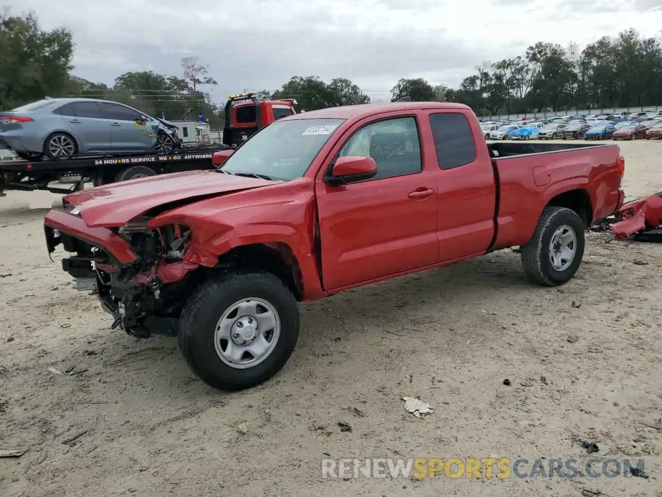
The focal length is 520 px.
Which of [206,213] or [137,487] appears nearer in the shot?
[137,487]

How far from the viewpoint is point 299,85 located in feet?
231

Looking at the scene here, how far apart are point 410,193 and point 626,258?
3.88 meters

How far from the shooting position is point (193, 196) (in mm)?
3402

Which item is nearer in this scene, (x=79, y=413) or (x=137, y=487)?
(x=137, y=487)

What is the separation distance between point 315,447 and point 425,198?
2225mm

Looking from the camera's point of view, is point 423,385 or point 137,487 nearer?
point 137,487

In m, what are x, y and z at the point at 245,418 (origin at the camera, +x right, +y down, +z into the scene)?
(-0.54, 1.07, 3.28)

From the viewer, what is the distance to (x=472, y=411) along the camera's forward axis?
10.7 ft

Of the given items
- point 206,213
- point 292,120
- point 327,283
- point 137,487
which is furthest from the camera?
point 292,120

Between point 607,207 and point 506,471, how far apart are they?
13.4 feet

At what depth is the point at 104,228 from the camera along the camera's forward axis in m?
3.42

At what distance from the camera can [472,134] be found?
4.77 metres

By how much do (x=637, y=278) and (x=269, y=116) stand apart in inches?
410

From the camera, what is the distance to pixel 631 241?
24.1ft

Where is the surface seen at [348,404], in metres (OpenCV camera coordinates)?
(0.11, 1.02, 3.40)

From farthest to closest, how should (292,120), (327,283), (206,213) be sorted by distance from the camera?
(292,120) → (327,283) → (206,213)

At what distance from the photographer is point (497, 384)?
11.7ft

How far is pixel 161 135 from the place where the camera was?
43.7 feet

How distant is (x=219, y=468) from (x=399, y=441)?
3.33 feet

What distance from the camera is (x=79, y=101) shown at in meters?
11.7

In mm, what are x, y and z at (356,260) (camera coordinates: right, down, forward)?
(191, 89, 3963)

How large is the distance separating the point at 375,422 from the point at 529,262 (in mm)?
2913
